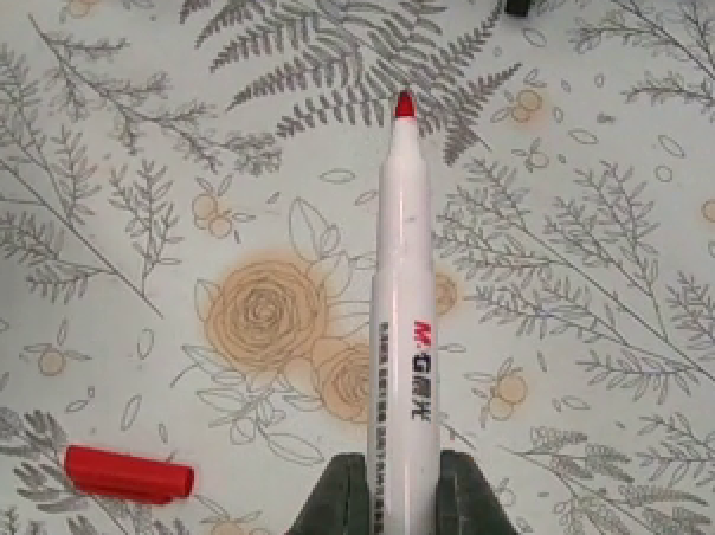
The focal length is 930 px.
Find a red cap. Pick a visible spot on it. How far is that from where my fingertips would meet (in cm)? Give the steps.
Where the fingertips would meet: pixel (408, 473), depth ≈ 14.9 cm
Red cap: pixel (98, 472), depth ≈ 30.4 cm
Ahead = object depth - fingertip depth = 30.4 - 14.9 = 15.5 cm
Right of the fingertips ≈ -10.3 cm
Down from the fingertips ≈ 2.0 cm
Straight-line distance = √(ahead² + right² + down²) = √(15.5² + (-10.3)² + 2.0²) = 18.7 cm
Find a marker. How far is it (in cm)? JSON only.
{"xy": [403, 308], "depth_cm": 13.3}
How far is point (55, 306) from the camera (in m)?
0.330
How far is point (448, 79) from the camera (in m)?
0.347
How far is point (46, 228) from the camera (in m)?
0.338
